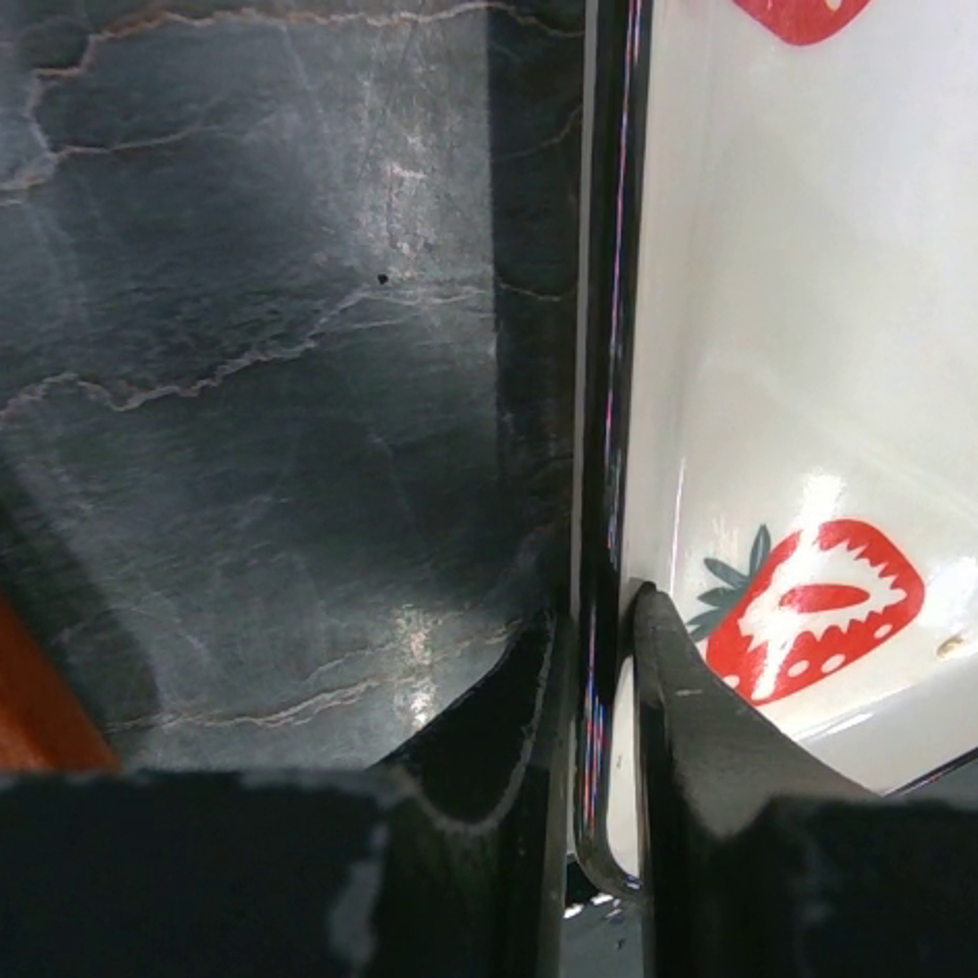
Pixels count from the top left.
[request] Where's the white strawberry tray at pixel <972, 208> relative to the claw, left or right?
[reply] With respect to the fingers, the white strawberry tray at pixel <972, 208> is located on the right.
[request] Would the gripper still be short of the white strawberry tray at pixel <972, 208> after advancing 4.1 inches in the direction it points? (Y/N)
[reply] N.
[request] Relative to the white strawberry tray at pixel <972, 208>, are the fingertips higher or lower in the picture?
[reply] In the picture, the fingertips appear lower than the white strawberry tray at pixel <972, 208>.
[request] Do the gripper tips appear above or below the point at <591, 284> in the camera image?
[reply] The gripper tips appear below the point at <591, 284> in the camera image.
